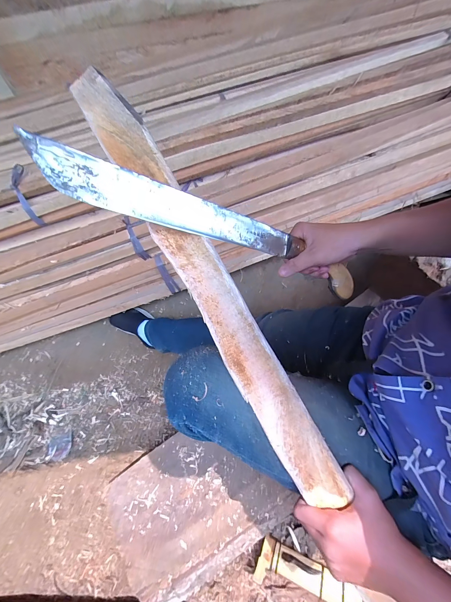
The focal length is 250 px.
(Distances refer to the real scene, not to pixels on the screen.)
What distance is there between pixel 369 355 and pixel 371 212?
62.6 centimetres

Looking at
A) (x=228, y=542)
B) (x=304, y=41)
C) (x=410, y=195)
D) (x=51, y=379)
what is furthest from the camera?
(x=51, y=379)

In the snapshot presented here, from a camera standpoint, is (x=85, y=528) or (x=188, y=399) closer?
(x=188, y=399)

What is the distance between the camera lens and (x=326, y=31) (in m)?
0.690

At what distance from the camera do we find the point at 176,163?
678 millimetres

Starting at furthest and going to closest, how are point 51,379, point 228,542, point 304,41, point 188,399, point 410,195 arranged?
point 51,379 > point 410,195 > point 304,41 > point 228,542 > point 188,399

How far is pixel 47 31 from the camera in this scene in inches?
29.26

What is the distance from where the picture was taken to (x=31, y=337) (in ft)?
2.842

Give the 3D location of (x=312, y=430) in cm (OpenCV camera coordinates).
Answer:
(10.6, 15.9, 30.8)

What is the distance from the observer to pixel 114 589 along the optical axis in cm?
66.8

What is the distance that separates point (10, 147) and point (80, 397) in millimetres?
846

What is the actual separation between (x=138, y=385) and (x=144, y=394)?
0.137 ft

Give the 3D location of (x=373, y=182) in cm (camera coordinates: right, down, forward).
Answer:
(43.6, -34.8, 74.0)

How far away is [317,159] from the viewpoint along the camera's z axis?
0.688 m

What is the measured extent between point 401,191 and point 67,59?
3.747 ft

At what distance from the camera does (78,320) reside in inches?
34.14

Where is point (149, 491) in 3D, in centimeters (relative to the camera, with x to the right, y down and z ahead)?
(-20.3, 50.6, 66.8)

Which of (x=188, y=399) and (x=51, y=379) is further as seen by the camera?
(x=51, y=379)

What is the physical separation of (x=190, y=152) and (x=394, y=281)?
0.736 metres

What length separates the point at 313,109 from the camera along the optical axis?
65.2cm

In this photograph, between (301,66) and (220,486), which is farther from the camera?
(301,66)

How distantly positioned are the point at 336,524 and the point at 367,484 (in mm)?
60

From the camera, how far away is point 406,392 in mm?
279
